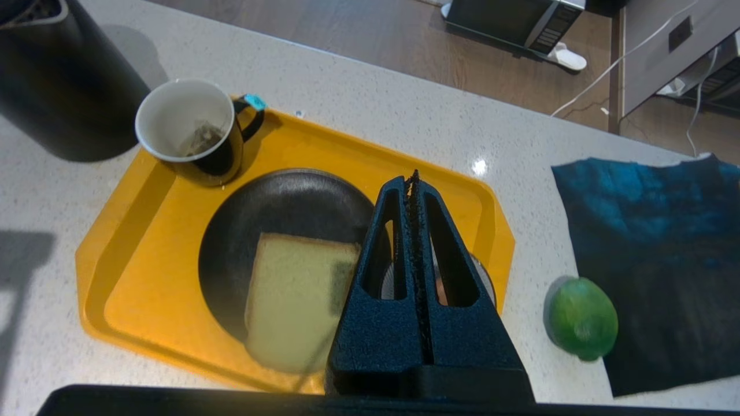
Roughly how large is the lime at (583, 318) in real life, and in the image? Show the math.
Physical span ~ 6.9 cm
Edges: (564, 349), (602, 290)
Apparent span = sqrt((602 - 564)**2 + (349 - 290)**2) = 70 px
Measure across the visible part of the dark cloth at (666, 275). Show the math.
Physical span ~ 24.6 cm
Edges: (645, 166), (688, 383)
Apparent span = sqrt((688 - 645)**2 + (383 - 166)**2) = 221 px
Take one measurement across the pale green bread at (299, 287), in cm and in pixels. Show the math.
Physical span ~ 12.2 cm
Edges: (281, 371), (310, 238)
Apparent span = sqrt((310 - 281)**2 + (371 - 238)**2) = 136 px
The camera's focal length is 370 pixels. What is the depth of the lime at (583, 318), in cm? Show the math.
Depth = focal length * physical span / apparent span = 370 * 6.9 / 70 = 36.5 cm
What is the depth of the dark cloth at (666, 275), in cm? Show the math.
Depth = focal length * physical span / apparent span = 370 * 24.6 / 221 = 41.2 cm
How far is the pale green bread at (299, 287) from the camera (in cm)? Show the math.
Depth = focal length * physical span / apparent span = 370 * 12.2 / 136 = 33.2 cm
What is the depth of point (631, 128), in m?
1.31
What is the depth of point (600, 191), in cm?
44.3
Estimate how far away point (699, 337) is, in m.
0.40
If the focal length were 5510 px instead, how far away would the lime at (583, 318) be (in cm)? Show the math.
Depth = focal length * physical span / apparent span = 5510 * 6.9 / 70 = 543.1 cm
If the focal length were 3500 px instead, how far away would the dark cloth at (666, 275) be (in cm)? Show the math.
Depth = focal length * physical span / apparent span = 3500 * 24.6 / 221 = 389.6 cm
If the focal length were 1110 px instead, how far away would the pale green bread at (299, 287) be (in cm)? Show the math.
Depth = focal length * physical span / apparent span = 1110 * 12.2 / 136 = 99.6 cm
